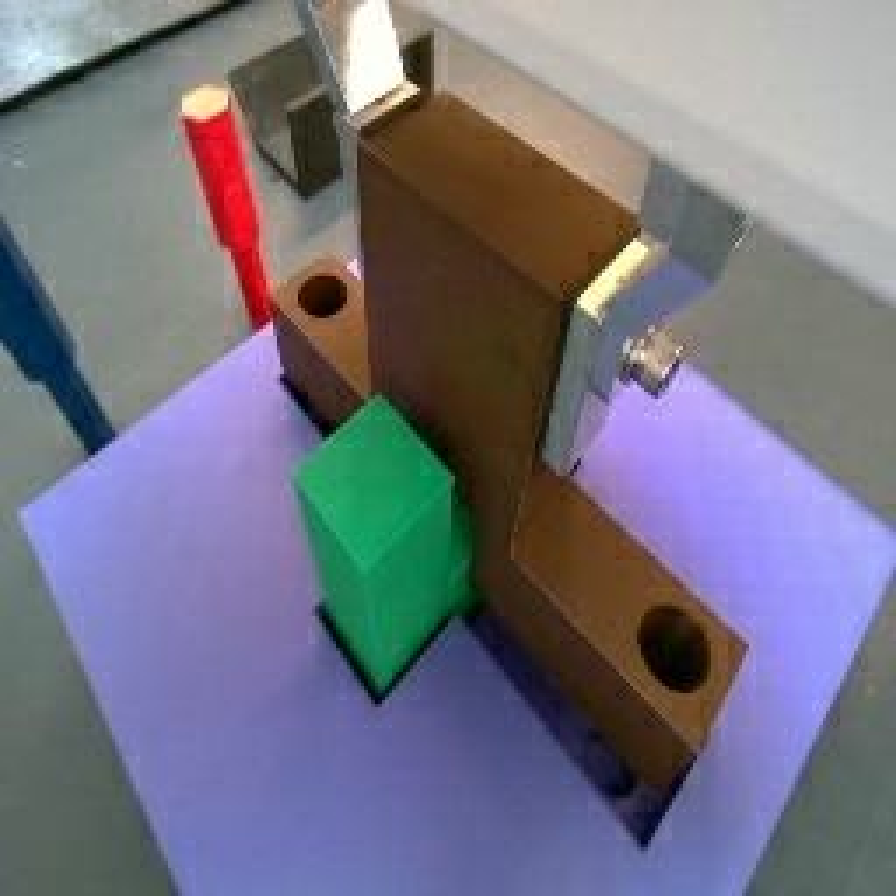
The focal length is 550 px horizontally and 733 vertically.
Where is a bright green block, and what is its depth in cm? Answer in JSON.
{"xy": [379, 533], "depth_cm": 13.1}
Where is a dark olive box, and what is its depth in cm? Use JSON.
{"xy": [274, 131], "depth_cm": 39.8}
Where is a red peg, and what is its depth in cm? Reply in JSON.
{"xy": [229, 194], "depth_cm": 25.8}
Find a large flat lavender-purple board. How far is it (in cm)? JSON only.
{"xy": [194, 579], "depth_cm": 18.8}
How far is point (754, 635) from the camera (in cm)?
18.0
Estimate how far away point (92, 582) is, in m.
0.187
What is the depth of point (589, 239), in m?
0.118
